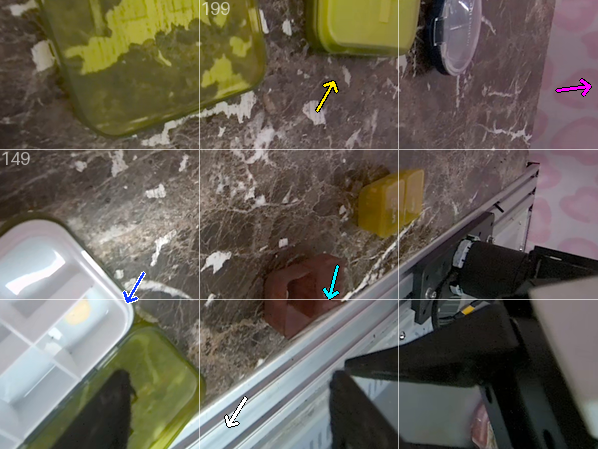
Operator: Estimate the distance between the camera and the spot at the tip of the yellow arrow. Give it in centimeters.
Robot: 23.2 centimetres from the camera.
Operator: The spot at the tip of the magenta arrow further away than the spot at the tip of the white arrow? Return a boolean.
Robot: True
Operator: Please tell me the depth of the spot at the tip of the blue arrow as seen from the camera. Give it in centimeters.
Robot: 14.2 centimetres from the camera.
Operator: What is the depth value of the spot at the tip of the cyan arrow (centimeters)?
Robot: 24.6 centimetres, roughly.
